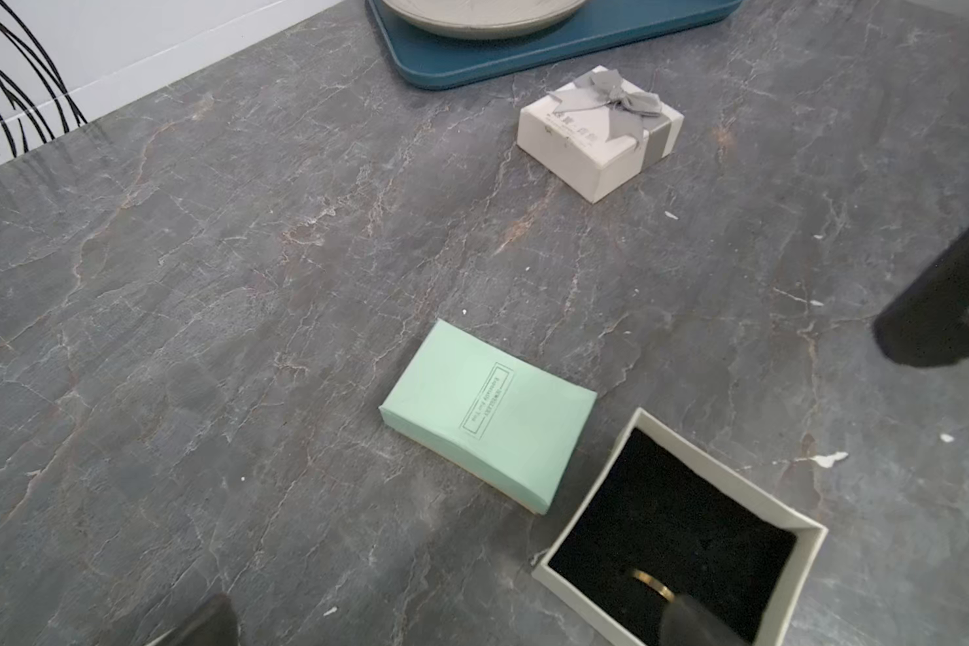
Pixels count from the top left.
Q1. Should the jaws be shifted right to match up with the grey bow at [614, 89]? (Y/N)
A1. Y

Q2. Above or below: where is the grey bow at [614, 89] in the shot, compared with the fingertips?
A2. above

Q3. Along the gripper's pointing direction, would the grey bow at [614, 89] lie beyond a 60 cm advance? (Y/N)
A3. N

